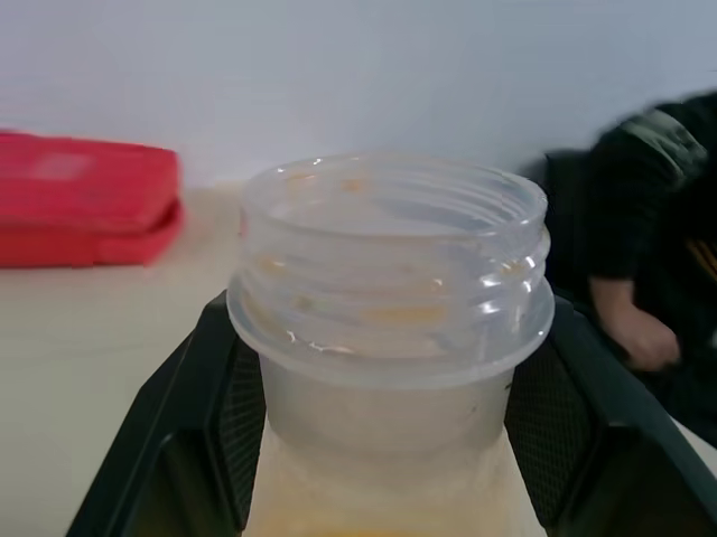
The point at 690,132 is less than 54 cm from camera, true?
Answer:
No.
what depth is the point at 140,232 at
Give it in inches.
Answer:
16.1 in.
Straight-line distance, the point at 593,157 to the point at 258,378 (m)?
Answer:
0.841 m.
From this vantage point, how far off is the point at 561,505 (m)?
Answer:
0.064 m.
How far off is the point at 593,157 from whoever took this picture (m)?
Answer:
0.761 m.
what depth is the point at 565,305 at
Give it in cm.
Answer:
7.0 cm.
